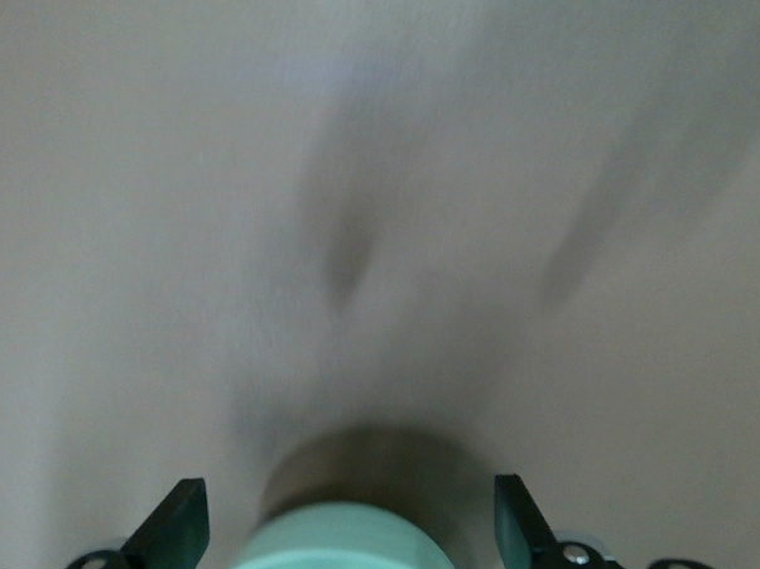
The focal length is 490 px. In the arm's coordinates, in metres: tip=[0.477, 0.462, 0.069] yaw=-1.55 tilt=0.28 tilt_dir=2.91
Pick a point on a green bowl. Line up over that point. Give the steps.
Green bowl: at (330, 554)
Where the gripper would land: (370, 379)
Gap right in the image ≈ -0.011 m
Gap up in the image ≈ -0.041 m
Image right, in the arm's axes = (cos(yaw), sin(yaw)) = (cos(-1.55), sin(-1.55)) = (0.021, -1.000)
Image up, in the arm's axes = (-sin(yaw), cos(yaw)) = (1.000, 0.021)
Move = gap right × image right + gap up × image up = -0.011 × (0.021, -1.000) + (-0.041) × (1.000, 0.021) = (-0.041, 0.010) m
New position = tip + move = (0.477, 0.462) + (-0.041, 0.010) = (0.436, 0.472) m
Length of the move = √((-0.041)² + 0.010²) = 0.042 m
Already lined up (within 0.02 m)? 0.042 ≥ 0.02, so no
